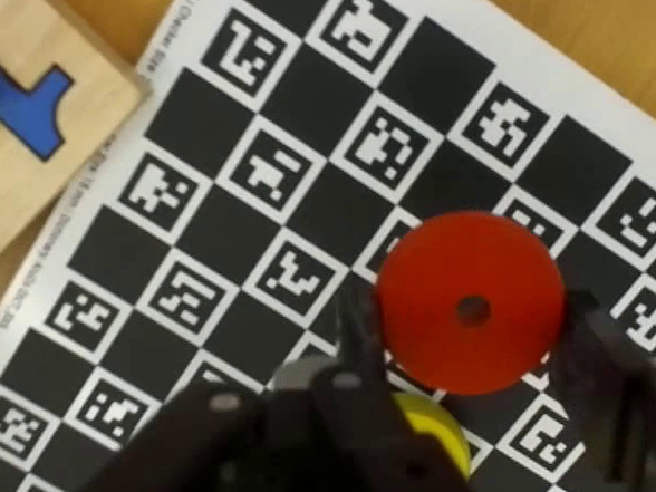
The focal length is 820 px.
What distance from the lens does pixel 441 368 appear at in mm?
164

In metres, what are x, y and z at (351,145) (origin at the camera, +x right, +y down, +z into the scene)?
(0.006, -0.024, 0.193)

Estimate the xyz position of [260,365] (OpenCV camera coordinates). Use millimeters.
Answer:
(-18, 31, 213)

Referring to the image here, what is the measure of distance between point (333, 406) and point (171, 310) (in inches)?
3.85

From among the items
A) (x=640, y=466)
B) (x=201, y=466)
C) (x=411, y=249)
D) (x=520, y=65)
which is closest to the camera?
(x=201, y=466)

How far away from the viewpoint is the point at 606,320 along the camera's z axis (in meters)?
0.152

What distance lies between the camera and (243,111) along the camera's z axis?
19.1 cm

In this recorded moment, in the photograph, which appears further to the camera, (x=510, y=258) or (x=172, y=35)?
(x=172, y=35)

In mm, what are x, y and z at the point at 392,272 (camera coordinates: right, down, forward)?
(13, 5, 163)

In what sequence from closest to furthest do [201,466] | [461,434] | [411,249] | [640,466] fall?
[201,466] → [640,466] → [411,249] → [461,434]

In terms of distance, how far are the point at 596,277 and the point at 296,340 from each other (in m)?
0.076

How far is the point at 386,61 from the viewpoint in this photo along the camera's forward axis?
0.186 meters

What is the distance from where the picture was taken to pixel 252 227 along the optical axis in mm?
200

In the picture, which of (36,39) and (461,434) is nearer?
(36,39)

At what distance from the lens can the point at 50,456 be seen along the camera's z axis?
22.4 cm

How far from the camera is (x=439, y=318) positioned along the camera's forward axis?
0.163 metres

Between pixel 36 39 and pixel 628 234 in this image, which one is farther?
pixel 628 234

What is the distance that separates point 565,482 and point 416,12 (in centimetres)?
13.0

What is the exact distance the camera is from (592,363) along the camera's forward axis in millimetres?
146

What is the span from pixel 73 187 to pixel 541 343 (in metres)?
0.115

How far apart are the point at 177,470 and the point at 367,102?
0.109 meters

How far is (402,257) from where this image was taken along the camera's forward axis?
162 millimetres

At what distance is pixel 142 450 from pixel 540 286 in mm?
89
